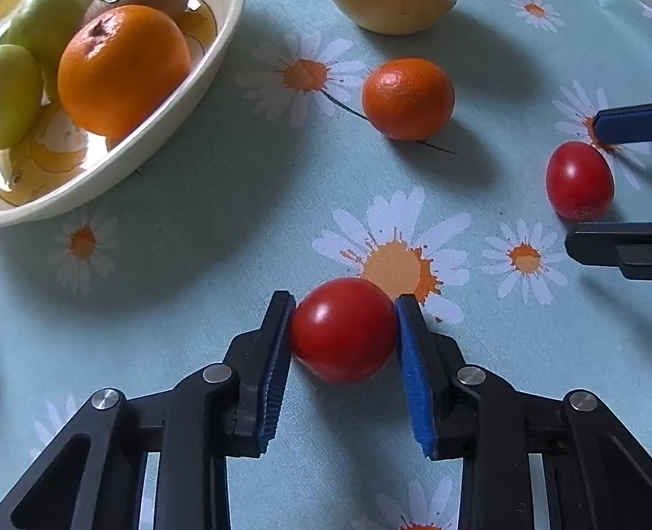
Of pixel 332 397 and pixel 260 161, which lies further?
pixel 260 161

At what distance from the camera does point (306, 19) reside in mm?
173

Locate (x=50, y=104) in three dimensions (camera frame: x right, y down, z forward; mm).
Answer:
(-158, -82, 158)

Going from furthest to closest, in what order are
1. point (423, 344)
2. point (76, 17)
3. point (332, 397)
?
1. point (76, 17)
2. point (332, 397)
3. point (423, 344)

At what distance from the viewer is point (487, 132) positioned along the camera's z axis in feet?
0.488

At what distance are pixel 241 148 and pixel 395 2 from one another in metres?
0.093

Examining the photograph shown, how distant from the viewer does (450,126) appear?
15.0 cm

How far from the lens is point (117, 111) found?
4.64 inches

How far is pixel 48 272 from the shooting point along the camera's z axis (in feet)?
0.452

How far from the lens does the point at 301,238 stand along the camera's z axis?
13.9cm

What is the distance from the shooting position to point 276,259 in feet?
0.448

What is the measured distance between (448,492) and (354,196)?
0.378 feet

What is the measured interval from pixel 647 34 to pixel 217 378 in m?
0.312

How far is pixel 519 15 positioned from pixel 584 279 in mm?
166

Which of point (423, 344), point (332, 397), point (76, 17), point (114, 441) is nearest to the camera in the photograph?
point (114, 441)

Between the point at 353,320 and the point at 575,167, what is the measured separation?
101 millimetres

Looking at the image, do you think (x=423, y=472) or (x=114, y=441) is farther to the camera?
(x=423, y=472)

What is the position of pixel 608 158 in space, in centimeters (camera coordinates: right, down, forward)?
(13.9, -4.7, 14.3)

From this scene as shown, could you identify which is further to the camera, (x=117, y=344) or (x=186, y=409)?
(x=117, y=344)

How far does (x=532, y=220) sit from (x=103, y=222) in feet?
0.589

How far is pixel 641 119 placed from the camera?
0.116 m

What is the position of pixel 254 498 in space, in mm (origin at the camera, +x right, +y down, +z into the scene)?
(-25, 82, 112)

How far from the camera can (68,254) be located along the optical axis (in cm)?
14.0
